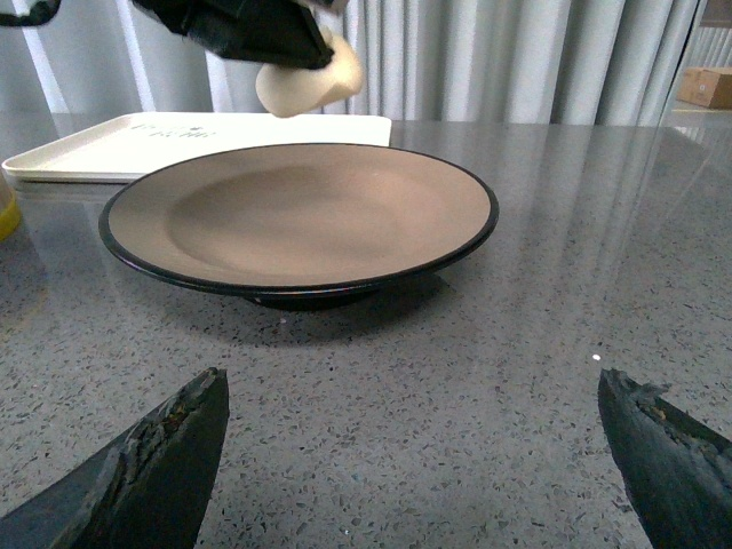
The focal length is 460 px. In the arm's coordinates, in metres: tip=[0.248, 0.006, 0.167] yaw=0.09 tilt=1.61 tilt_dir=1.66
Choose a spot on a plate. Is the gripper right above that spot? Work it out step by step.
Plate: at (283, 225)
Where the gripper would land: below the image
Error right in the image: about -0.067 m
Error up in the image: about 0.209 m
Image right, in the arm's axes = (cos(yaw), sin(yaw)) = (cos(0.09), sin(0.09)) = (0.996, 0.090)
Image up, in the arm's axes = (-sin(yaw), cos(yaw)) = (-0.090, 0.996)
Move = error right * image right + error up * image up = -0.067 * (0.996, 0.090) + 0.209 * (-0.090, 0.996) = (-0.086, 0.202) m
Target = tip + move = (0.248, 0.006) + (-0.086, 0.202) = (0.162, 0.208) m
Distance to move = sqrt((-0.086)^2 + 0.202^2) = 0.220 m
Lined up (within 0.02 m)? 0.220 >= 0.02, so no
